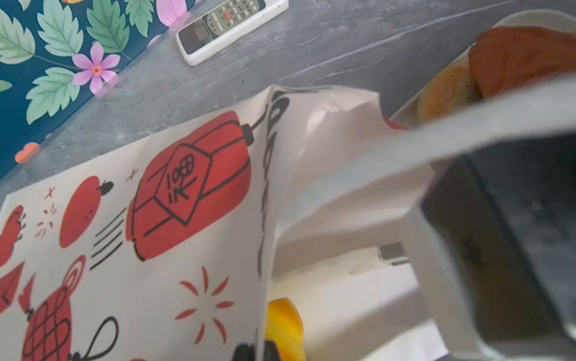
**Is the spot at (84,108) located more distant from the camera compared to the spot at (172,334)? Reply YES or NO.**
YES.

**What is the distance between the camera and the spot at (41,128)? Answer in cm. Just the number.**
43.1

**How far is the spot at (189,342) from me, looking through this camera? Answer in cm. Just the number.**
11.7

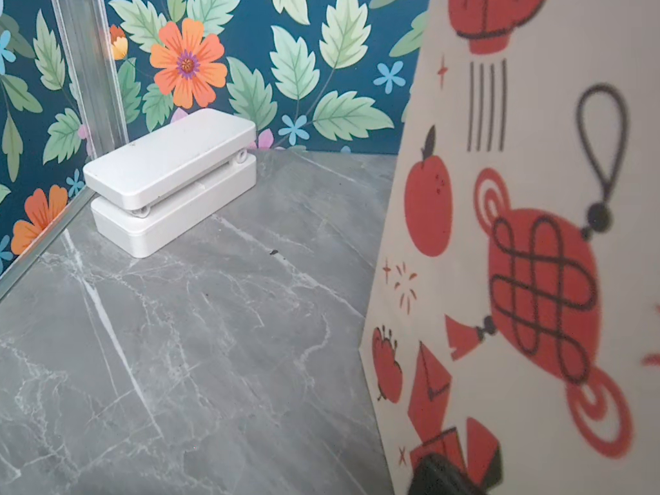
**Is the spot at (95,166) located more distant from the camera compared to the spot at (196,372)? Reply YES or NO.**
YES.

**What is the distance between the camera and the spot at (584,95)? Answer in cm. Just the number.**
10.0

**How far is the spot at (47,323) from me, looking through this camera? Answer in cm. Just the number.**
23.8

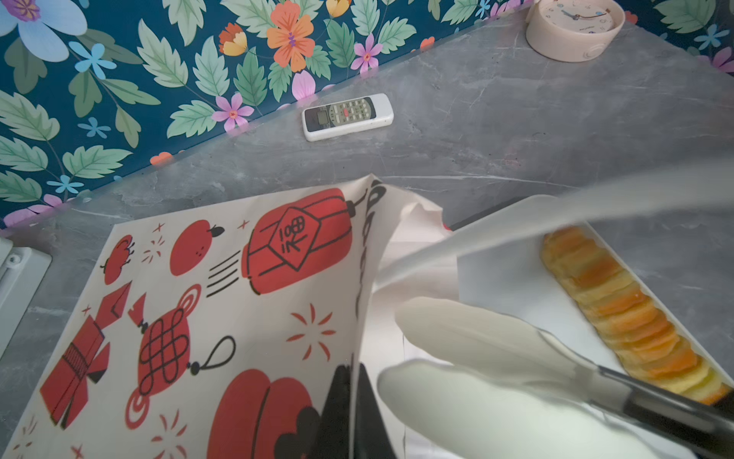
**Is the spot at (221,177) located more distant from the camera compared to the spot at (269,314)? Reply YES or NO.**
YES.

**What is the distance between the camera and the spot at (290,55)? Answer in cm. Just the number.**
38.8

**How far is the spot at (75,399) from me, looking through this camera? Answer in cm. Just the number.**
18.0

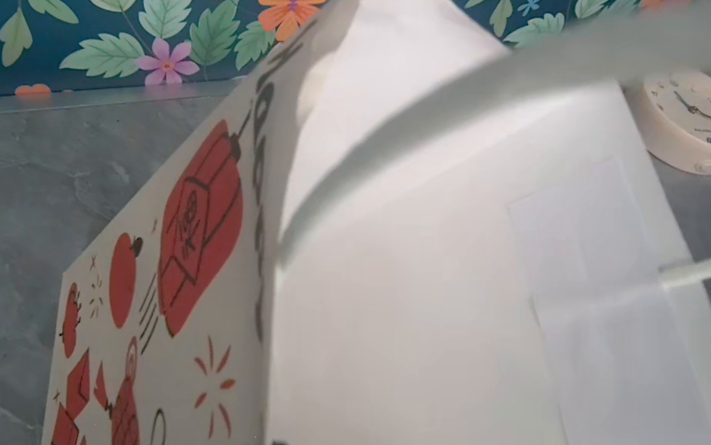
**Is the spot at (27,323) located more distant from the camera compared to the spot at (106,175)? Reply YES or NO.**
NO.

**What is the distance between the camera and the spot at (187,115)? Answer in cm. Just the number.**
46.5

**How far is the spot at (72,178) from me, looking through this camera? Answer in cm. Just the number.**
39.4

